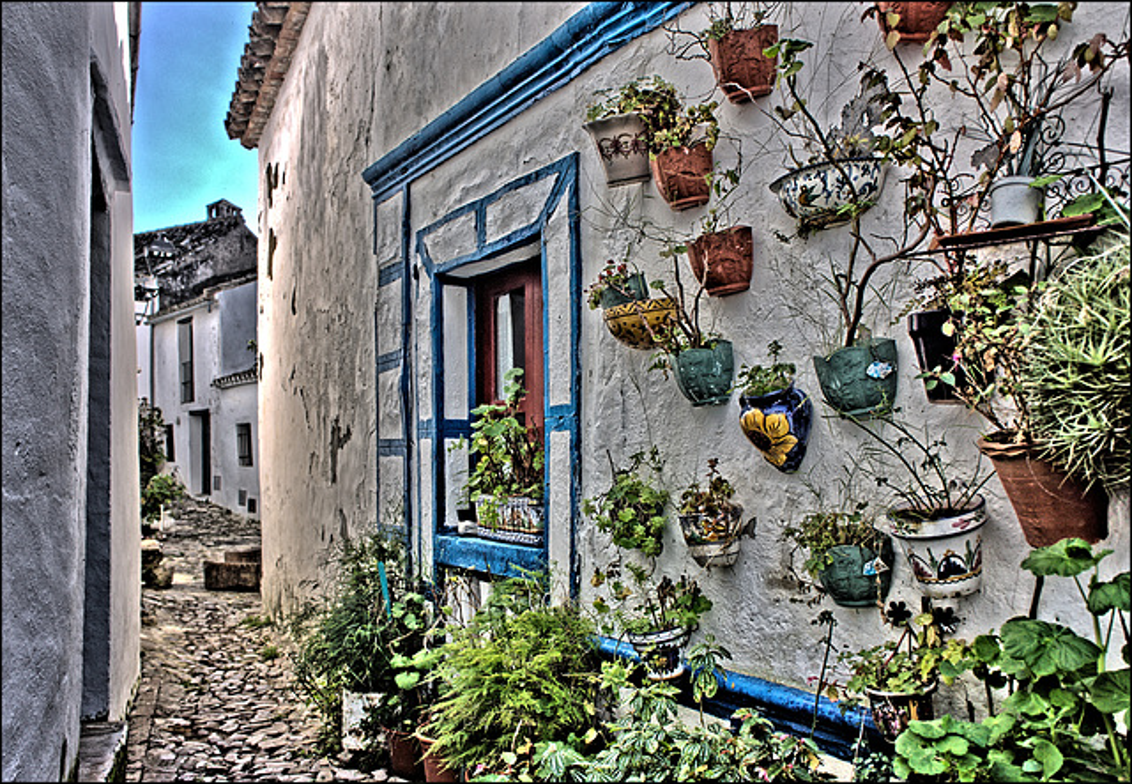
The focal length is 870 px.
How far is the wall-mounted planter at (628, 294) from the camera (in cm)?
339.1
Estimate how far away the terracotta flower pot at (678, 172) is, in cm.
311.7
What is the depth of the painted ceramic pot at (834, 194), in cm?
260.9
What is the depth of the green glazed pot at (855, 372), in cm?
250.4
